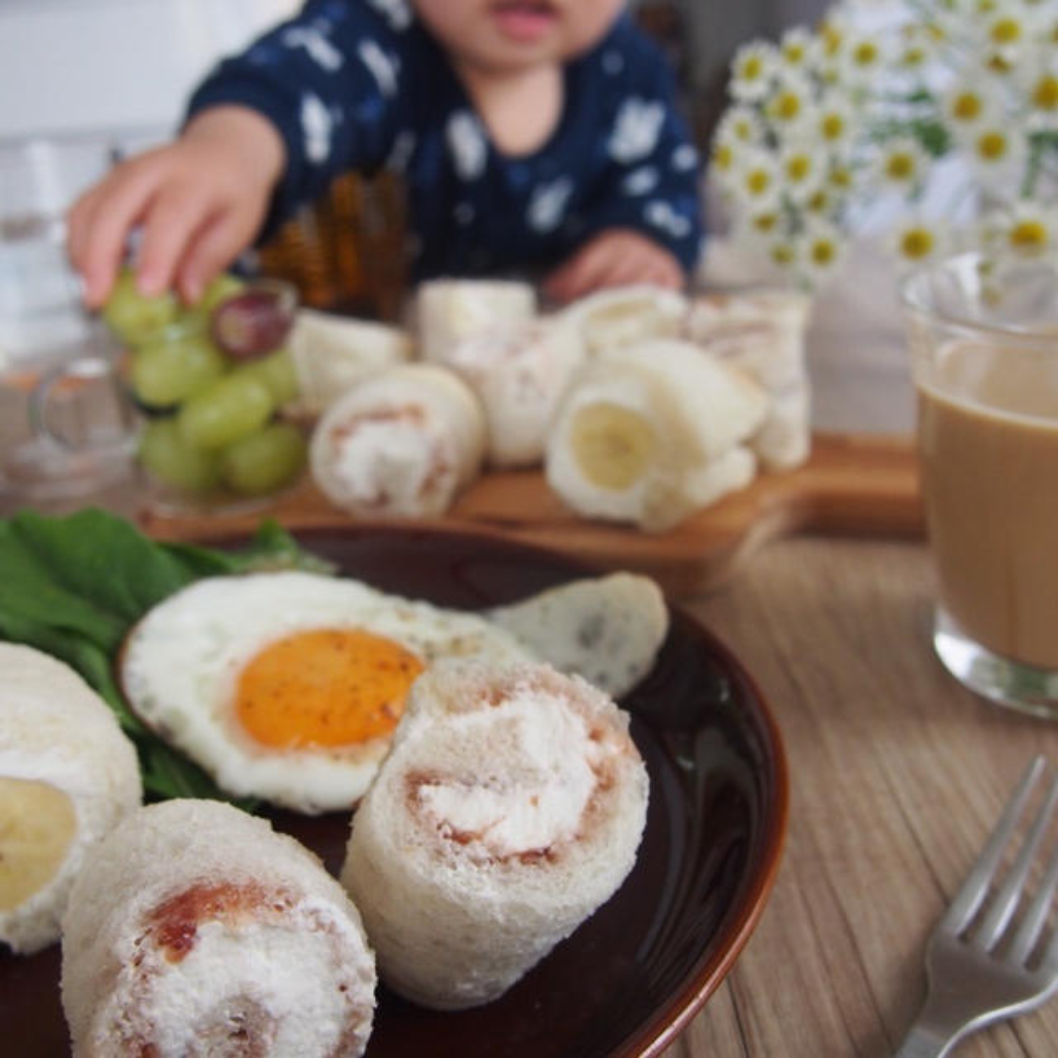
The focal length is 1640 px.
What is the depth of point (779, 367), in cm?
53.8
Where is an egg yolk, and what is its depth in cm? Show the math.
Pixel: (324, 688)
Endpoints: (235, 706), (422, 670)
Size in pixels = sqrt((422 - 235)**2 + (706 - 670)**2) = 190 px
Physical size ~ 4.6 cm
Depth = focal length * physical size / size in pixels = 1640 * 4.6 / 190 = 39.7 cm
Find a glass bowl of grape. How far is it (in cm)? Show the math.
Pixel: (212, 392)
Endpoints: (195, 303), (233, 509)
Size in pixels = sqrt((233 - 195)**2 + (509 - 303)**2) = 209 px
Physical size ~ 6.9 cm
Depth = focal length * physical size / size in pixels = 1640 * 6.9 / 209 = 54.1 cm
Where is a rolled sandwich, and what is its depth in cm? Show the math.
Pixel: (493, 827)
Endpoints: (407, 996), (569, 678)
Size in pixels = sqrt((569 - 407)**2 + (996 - 678)**2) = 357 px
Physical size ~ 7.0 cm
Depth = focal length * physical size / size in pixels = 1640 * 7.0 / 357 = 32.2 cm
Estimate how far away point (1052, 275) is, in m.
0.466
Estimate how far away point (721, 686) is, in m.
0.386
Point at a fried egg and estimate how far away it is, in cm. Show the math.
Pixel: (291, 678)
Endpoints: (126, 695), (533, 655)
Size in pixels = sqrt((533 - 126)**2 + (695 - 655)**2) = 409 px
Physical size ~ 9.9 cm
Depth = focal length * physical size / size in pixels = 1640 * 9.9 / 409 = 39.7 cm
